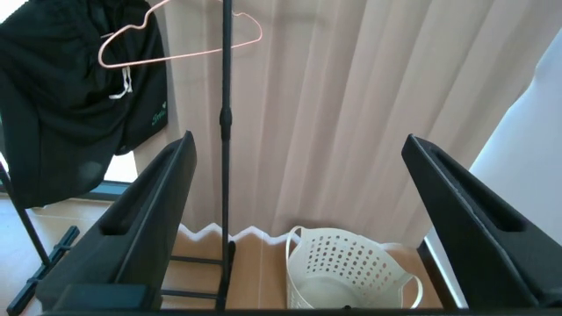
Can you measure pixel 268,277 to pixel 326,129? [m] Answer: 0.729m
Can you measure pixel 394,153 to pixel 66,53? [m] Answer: 1.095m
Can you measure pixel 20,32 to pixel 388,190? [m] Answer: 1.294m
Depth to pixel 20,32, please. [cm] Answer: 53.0cm
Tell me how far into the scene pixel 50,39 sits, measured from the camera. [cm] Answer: 55.6cm
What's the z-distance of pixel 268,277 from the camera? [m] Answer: 1.303m
